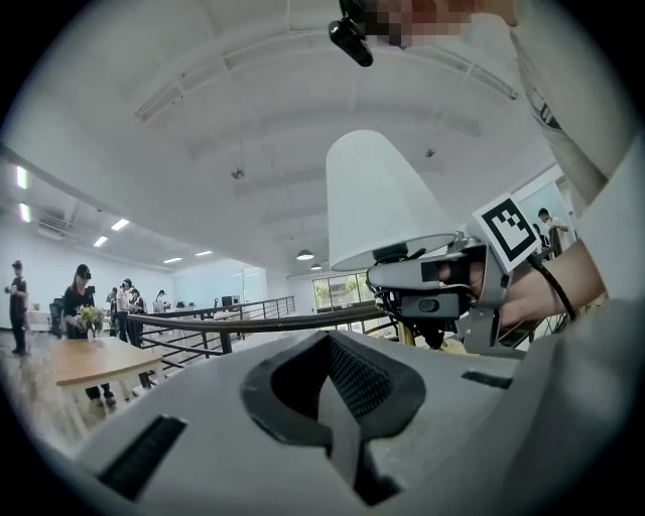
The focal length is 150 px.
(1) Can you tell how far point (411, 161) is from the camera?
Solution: It's 297.0 cm away.
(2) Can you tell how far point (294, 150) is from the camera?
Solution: It's 248.7 cm away.
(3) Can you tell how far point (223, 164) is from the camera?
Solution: It's 236.0 cm away.
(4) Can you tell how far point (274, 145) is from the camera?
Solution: It's 227.7 cm away.
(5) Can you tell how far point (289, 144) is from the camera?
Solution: It's 232.4 cm away.
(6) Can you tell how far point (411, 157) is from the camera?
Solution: It's 284.7 cm away.
